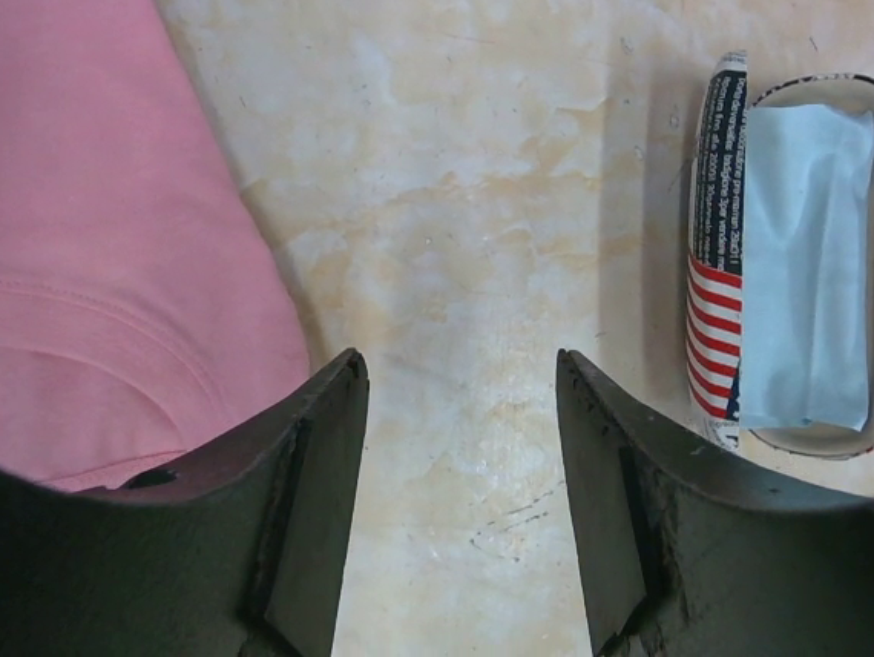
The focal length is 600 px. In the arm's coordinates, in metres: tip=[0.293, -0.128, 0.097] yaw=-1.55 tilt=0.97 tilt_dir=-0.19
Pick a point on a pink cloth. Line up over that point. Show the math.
Pink cloth: pixel (129, 320)
Spot straight below the gripper: (403, 355)
Gap right in the image ≈ -0.090 m
Gap up in the image ≈ 0.013 m
Image right, in the arm's axes = (cos(yaw), sin(yaw)) = (cos(-1.55), sin(-1.55)) = (0.021, -1.000)
Image up, in the arm's axes = (-sin(yaw), cos(yaw)) = (1.000, 0.021)
Move = gap right × image right + gap up × image up = -0.090 × (0.021, -1.000) + 0.013 × (1.000, 0.021) = (0.011, 0.090) m
Goal = tip + move = (0.293, -0.128) + (0.011, 0.090) = (0.304, -0.038) m
Length of the move = √(0.011² + 0.090²) = 0.091 m
Lined up to begin with (within 0.02 m)? 0.091 ≥ 0.02, so no
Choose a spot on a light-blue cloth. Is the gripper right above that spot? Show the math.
Light-blue cloth: pixel (810, 154)
Spot straight below the gripper: (403, 355)
Gap right in the image ≈ 0.166 m
Gap up in the image ≈ 0.083 m
Image right, in the arm's axes = (cos(yaw), sin(yaw)) = (cos(-1.55), sin(-1.55)) = (0.021, -1.000)
Image up, in the arm's axes = (-sin(yaw), cos(yaw)) = (1.000, 0.021)
Move = gap right × image right + gap up × image up = 0.166 × (0.021, -1.000) + 0.083 × (1.000, 0.021) = (0.086, -0.164) m
Goal = tip + move = (0.293, -0.128) + (0.086, -0.164) = (0.379, -0.292) m
Length of the move = √(0.086² + (-0.164)²) = 0.185 m
Lined up (within 0.02 m)? 0.185 ≥ 0.02, so no
